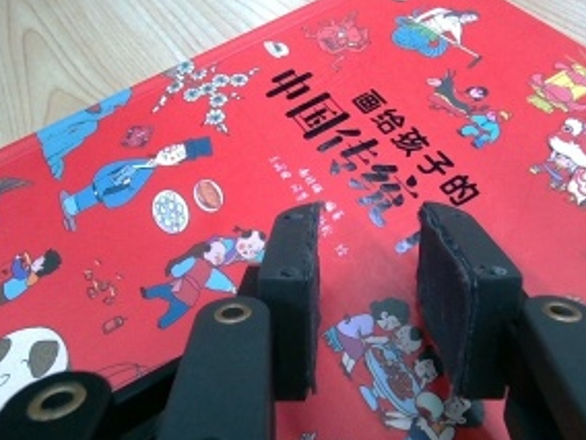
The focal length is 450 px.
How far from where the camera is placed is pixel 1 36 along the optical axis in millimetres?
236

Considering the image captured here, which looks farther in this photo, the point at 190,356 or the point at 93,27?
the point at 93,27

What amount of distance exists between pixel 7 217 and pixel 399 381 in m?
0.129

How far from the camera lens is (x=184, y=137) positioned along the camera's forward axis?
0.503ft

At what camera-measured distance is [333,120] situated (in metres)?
0.145

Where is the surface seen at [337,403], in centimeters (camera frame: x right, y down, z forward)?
(1.0, 4.0, 9.8)

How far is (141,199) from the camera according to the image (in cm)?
14.2

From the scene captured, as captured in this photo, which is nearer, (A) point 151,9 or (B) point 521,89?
(B) point 521,89

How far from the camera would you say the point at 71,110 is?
191 mm

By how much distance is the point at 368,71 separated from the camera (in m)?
0.155

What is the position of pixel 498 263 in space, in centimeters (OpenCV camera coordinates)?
(3.3, 0.7, 7.0)

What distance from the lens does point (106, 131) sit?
16.3 cm

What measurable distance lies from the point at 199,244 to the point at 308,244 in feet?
0.184

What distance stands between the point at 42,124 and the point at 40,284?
86 mm

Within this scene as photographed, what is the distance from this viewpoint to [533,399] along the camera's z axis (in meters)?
0.064

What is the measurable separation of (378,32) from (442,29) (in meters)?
0.024

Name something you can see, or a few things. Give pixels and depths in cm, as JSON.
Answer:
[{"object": "red cover", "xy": [205, 122], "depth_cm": 15.6}]

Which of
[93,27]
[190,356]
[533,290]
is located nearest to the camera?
[190,356]
